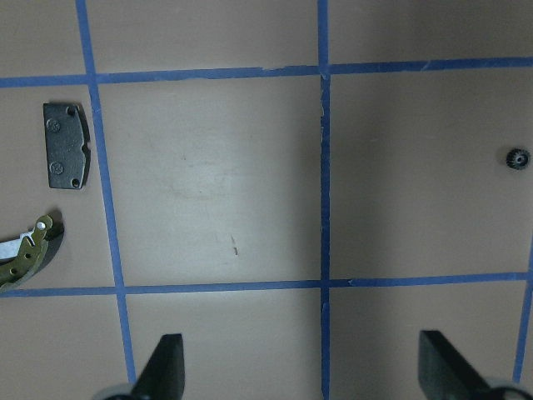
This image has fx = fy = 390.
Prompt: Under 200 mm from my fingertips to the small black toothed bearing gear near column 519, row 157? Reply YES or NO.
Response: NO

